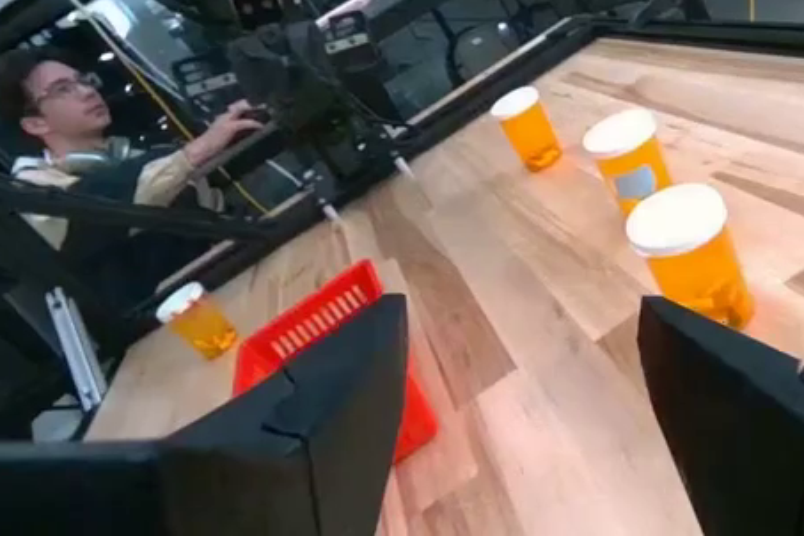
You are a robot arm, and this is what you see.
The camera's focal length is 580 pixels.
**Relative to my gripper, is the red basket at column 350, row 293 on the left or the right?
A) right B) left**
B) left

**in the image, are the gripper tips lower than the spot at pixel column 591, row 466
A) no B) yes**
A) no

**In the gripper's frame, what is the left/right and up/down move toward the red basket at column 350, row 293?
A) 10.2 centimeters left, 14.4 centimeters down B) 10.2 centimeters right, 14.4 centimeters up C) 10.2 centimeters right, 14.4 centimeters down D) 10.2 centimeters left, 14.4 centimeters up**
A) 10.2 centimeters left, 14.4 centimeters down

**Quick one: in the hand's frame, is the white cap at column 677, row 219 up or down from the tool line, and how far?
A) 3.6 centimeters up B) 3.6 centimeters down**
B) 3.6 centimeters down

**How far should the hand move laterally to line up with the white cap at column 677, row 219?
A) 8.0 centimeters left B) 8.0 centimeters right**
B) 8.0 centimeters right

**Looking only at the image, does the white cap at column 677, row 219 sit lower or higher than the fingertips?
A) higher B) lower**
A) higher

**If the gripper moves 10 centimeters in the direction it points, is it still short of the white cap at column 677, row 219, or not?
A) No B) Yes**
B) Yes

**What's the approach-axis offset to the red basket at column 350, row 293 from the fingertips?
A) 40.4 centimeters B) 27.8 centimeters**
B) 27.8 centimeters

